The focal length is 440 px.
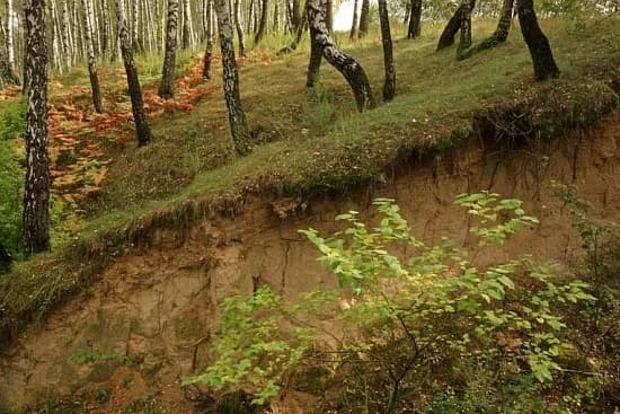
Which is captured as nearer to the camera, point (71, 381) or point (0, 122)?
point (71, 381)

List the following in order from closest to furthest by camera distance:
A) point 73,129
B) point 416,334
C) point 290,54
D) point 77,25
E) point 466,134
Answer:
point 416,334 → point 466,134 → point 73,129 → point 290,54 → point 77,25

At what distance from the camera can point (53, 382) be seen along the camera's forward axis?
19.2ft

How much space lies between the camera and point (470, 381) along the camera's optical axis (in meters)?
5.02

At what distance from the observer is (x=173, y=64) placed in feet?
35.3

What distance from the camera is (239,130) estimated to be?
7885mm

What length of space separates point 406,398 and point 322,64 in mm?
8993

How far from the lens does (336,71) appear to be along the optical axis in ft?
37.1

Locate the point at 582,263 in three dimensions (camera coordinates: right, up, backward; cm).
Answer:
(383, -78, -643)

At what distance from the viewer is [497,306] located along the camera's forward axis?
6.17 metres

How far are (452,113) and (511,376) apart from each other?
3.53m

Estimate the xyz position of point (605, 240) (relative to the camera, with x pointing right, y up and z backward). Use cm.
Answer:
(425, -47, -655)

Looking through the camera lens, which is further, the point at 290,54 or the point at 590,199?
the point at 290,54

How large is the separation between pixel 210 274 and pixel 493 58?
24.0ft

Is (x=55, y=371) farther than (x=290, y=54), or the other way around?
(x=290, y=54)

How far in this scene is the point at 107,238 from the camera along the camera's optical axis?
240 inches

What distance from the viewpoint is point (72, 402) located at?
5.77 metres

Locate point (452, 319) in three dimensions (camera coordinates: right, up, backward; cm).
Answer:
(179, -141, -572)

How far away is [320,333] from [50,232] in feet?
14.3

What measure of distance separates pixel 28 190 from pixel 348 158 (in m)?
4.52

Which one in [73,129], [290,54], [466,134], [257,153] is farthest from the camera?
[290,54]

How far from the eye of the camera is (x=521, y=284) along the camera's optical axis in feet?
20.4

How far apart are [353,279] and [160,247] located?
162 inches
